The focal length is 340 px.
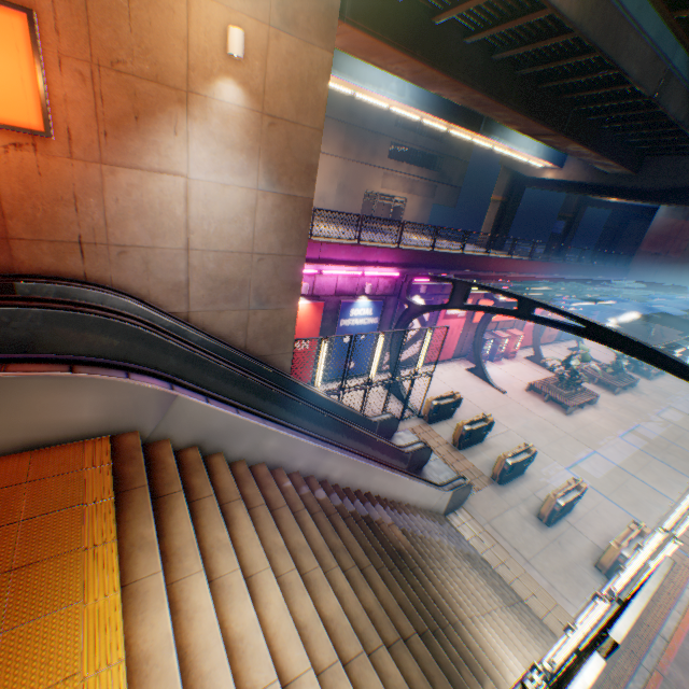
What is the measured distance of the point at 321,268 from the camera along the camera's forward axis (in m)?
14.7

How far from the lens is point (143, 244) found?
7.34 m

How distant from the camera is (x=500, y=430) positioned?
17.1 metres

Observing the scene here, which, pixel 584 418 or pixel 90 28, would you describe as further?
pixel 584 418

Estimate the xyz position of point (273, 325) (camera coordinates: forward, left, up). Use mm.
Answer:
(9953, 2037, 544)

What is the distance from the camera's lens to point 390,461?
39.6 feet

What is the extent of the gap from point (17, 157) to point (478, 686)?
10.7 m

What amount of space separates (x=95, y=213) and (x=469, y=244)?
37732 millimetres

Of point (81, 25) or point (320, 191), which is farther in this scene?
point (320, 191)

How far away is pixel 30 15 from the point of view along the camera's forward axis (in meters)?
5.11

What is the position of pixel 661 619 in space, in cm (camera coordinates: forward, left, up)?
(992, -913, -792)

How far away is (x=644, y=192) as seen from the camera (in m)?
25.4

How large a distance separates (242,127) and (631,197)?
3096cm

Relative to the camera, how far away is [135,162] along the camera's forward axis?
21.8 ft

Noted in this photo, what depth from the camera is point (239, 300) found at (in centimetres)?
905

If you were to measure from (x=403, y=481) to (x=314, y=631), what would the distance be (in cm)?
569

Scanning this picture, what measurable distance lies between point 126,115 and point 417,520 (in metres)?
10.9

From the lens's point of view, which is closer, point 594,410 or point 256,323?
point 256,323

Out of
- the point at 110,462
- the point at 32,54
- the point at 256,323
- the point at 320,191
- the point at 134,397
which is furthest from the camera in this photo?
the point at 320,191

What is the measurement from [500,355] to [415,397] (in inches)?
402

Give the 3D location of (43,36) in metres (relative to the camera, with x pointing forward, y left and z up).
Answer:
(5.38, 4.70, 4.82)

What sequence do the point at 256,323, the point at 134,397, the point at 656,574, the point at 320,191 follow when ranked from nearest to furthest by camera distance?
the point at 656,574
the point at 134,397
the point at 256,323
the point at 320,191

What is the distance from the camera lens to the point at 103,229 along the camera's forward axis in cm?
686
